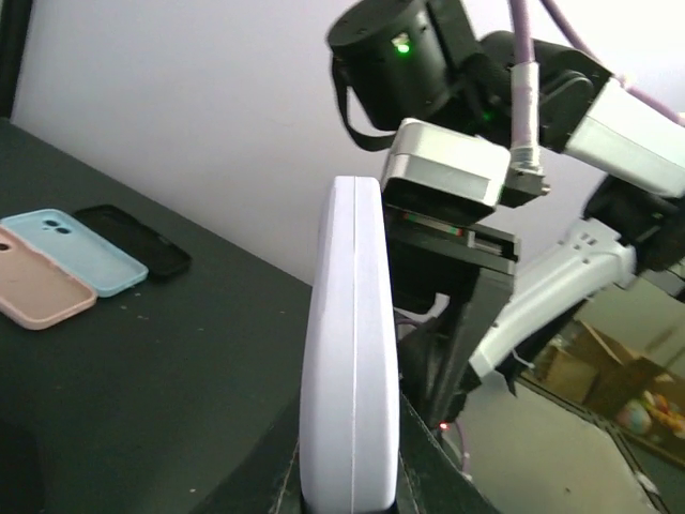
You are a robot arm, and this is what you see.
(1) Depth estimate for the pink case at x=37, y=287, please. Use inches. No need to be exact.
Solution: Somewhere near 16 in.
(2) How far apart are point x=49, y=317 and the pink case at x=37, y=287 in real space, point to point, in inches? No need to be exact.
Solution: Estimated: 2 in.
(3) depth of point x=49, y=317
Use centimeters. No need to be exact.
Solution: Its depth is about 39 cm.
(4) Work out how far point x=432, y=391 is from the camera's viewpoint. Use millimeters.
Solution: It's roughly 191 mm from the lens.
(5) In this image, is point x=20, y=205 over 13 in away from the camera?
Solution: Yes
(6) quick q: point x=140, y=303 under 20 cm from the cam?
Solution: No
